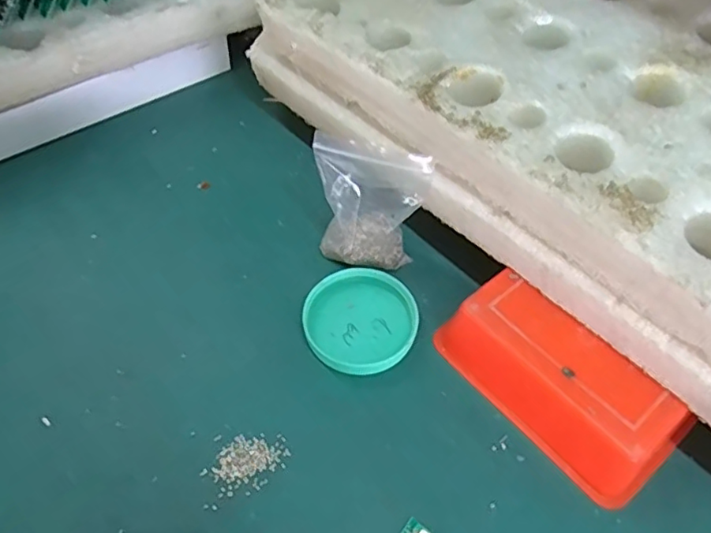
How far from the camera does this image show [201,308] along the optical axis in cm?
36.1

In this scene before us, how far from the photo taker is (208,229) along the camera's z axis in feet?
1.312

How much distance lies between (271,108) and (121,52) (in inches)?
4.65

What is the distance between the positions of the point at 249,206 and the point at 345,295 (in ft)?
0.349

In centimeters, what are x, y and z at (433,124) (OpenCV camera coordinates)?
(4.3, -7.8, 31.5)

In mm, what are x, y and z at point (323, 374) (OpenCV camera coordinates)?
(-19, 62, 329)

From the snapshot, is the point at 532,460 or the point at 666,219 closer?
the point at 666,219

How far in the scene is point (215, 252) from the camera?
15.24 inches

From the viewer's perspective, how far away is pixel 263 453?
30.0 cm

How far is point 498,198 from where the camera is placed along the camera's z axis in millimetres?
310

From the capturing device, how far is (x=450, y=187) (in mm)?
328

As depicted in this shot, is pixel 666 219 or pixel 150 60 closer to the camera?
pixel 666 219

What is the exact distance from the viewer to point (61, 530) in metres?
0.278

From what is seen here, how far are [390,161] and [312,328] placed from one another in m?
0.108

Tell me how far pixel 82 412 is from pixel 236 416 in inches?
3.32

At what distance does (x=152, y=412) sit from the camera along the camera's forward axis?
31.6 cm

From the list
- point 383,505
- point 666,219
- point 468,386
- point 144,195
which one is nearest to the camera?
point 666,219

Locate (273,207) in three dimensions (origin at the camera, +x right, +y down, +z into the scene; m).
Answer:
(-0.058, -0.042, 0.406)

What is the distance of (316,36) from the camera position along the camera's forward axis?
1.180 feet

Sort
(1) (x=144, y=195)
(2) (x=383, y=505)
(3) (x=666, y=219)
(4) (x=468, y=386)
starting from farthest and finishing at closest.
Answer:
(1) (x=144, y=195), (4) (x=468, y=386), (2) (x=383, y=505), (3) (x=666, y=219)

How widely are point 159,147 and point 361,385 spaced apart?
0.821 ft

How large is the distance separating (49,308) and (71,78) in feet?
0.572

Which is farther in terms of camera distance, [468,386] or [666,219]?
[468,386]
